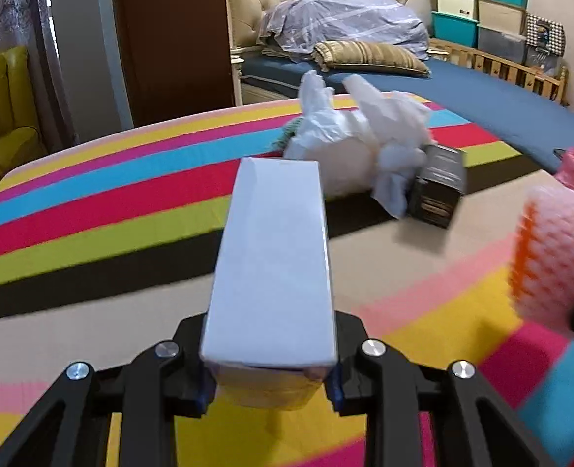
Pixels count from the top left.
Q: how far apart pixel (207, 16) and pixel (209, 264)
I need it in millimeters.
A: 667mm
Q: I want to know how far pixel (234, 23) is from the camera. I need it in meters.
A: 1.579m
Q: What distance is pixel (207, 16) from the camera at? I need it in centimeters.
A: 57.5cm
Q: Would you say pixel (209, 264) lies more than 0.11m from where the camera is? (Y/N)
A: Y
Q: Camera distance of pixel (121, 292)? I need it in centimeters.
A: 18.5cm
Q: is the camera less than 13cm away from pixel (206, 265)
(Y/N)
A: N
